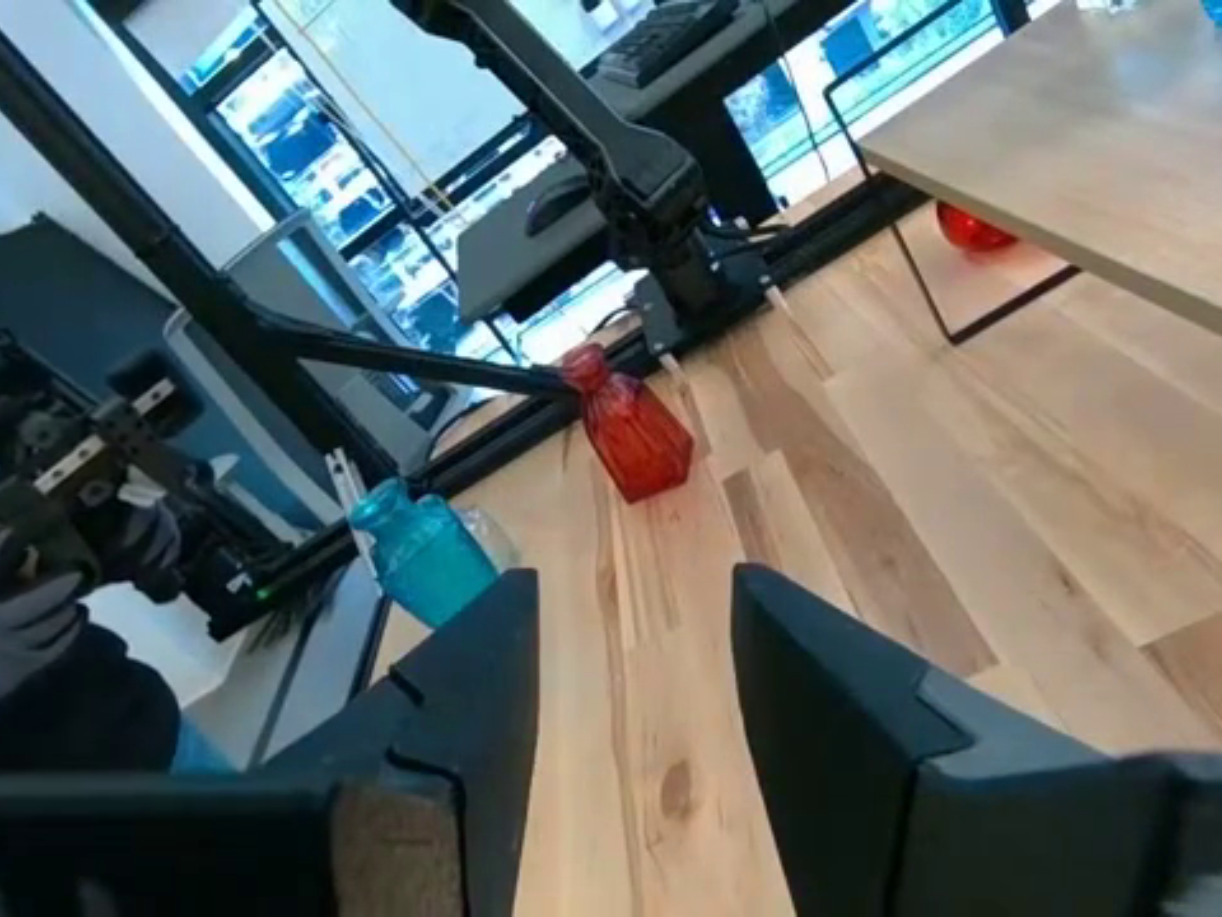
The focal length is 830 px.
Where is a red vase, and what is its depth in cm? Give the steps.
Pixel: (640, 441)
Endpoints: (581, 343), (669, 487)
Apparent size = sqrt((669 - 581)^2 + (487 - 343)^2) = 169 px
True size: about 12.0 cm
Depth = focal length * true size / apparent size = 830 * 12.0 / 169 = 58.9 cm
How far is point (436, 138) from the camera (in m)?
3.175
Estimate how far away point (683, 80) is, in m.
1.029
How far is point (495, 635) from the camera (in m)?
0.082
